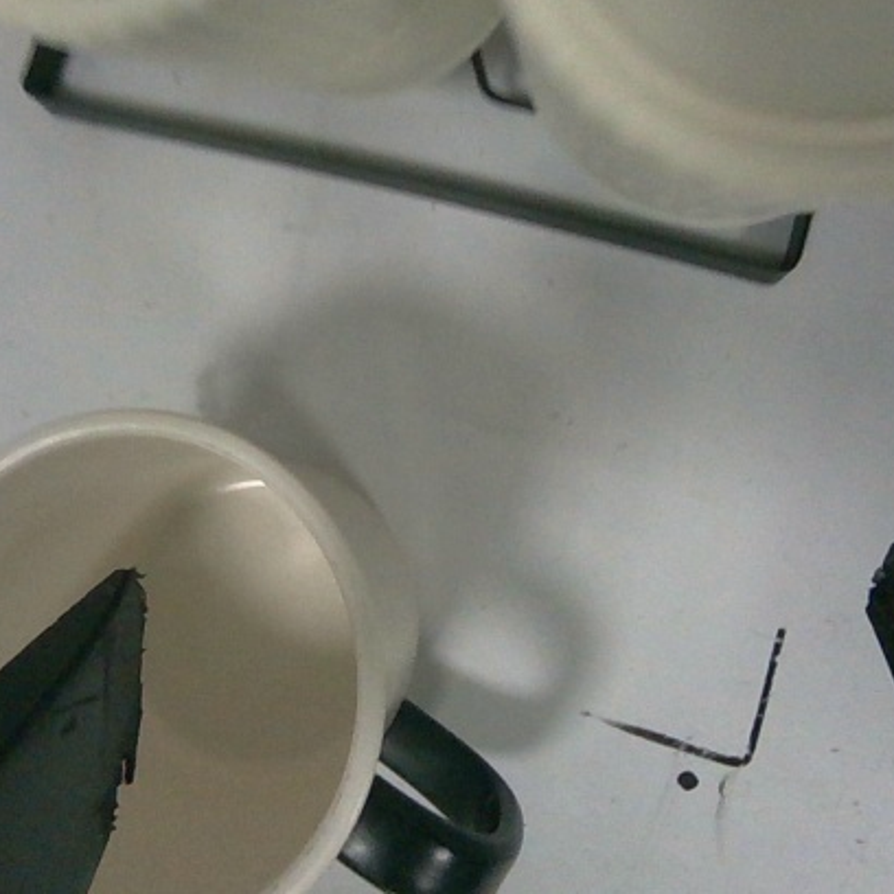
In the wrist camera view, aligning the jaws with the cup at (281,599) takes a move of 4.0 centimetres left and 9.8 centimetres down.
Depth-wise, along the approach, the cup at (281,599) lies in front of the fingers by 9.6 centimetres.
